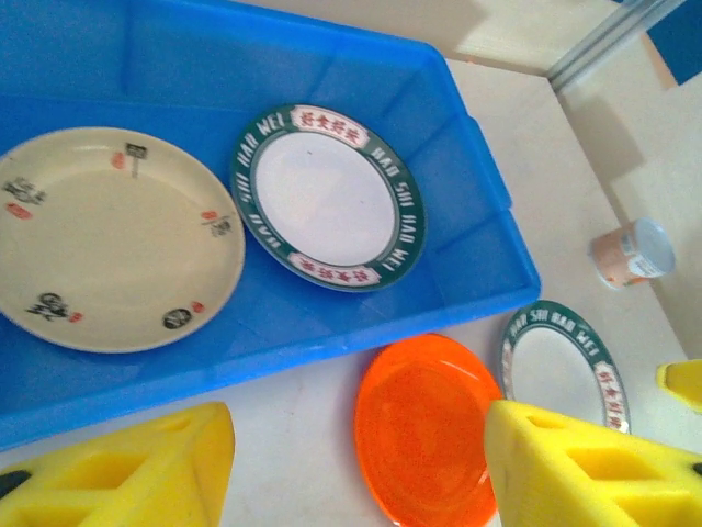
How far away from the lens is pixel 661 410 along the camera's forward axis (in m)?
0.510

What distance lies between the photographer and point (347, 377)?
33.1 centimetres

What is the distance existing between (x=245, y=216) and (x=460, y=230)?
0.601 ft

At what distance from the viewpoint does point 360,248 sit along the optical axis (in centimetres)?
35.9

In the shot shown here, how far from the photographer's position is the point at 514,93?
0.625 m

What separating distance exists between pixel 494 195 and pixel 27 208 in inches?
12.66

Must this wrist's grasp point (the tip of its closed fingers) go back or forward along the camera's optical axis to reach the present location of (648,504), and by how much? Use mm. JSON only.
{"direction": "back", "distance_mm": 36}

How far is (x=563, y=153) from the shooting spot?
2.065 ft

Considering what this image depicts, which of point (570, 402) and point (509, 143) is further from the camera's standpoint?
point (509, 143)

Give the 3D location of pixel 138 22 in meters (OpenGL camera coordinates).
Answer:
(-0.133, 0.150, -0.267)

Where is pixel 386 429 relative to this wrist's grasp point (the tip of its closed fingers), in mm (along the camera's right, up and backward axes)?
(25, -91, -232)

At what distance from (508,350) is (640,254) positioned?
0.232m

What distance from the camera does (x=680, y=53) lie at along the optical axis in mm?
592

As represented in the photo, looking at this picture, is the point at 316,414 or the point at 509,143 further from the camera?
the point at 509,143

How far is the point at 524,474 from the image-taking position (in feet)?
0.242

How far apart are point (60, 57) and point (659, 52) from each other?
0.732 metres

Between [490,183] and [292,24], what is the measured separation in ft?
0.632

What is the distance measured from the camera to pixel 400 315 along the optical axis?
1.211 feet

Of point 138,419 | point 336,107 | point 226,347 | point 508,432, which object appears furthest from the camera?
point 336,107

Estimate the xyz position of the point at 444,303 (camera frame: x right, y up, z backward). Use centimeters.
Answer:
(8.6, -3.7, -39.7)

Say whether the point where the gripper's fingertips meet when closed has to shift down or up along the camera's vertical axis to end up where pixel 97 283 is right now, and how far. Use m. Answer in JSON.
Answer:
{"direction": "up", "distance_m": 0.022}

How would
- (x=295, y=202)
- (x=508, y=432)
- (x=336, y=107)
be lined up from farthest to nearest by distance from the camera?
1. (x=336, y=107)
2. (x=295, y=202)
3. (x=508, y=432)

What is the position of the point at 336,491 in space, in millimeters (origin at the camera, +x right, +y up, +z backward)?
(-11, -157, -295)

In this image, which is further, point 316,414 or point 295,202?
point 295,202

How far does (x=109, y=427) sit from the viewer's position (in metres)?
0.248

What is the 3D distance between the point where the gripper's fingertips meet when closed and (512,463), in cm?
3.2

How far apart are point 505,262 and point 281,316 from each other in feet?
0.589
